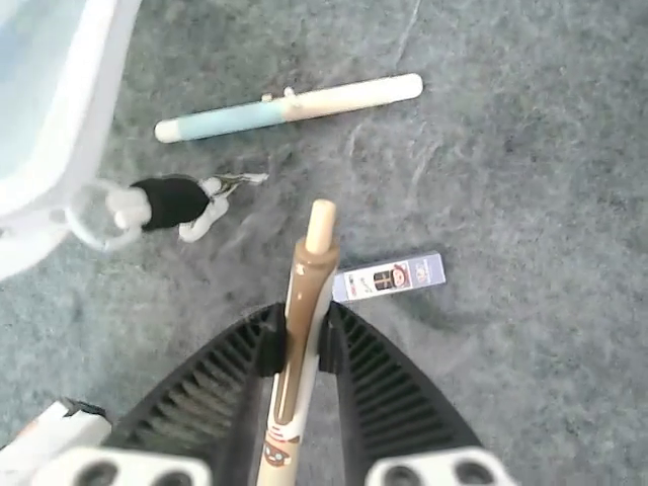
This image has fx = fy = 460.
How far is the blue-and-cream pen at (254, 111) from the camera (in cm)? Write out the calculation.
Actual span ≈ 14.4 cm
Opposite edges: (154, 130), (422, 80)
Span in the image = √((422 − 154)² + (130 − 80)²) = 273 px
Depth = focal length × actual span ÷ span in the image = 460 × 14.4 ÷ 273 = 24.3 cm
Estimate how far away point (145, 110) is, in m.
0.253
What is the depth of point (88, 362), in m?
0.288
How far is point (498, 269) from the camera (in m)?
0.246
